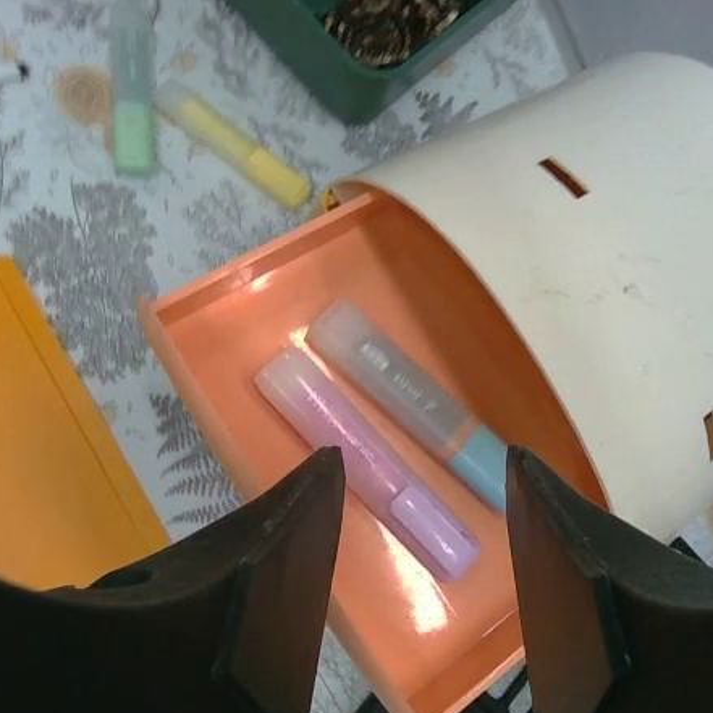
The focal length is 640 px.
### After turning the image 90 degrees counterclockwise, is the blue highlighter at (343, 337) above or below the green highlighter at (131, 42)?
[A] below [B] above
[B] above

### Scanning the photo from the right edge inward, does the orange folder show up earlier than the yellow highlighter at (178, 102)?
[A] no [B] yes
[A] no

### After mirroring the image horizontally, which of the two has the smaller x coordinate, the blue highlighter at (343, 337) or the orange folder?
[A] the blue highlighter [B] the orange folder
[A] the blue highlighter

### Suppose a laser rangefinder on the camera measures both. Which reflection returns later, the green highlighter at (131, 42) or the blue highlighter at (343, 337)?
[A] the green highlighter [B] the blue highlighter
[A] the green highlighter

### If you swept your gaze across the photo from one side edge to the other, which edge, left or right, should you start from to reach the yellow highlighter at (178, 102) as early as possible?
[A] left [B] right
[A] left

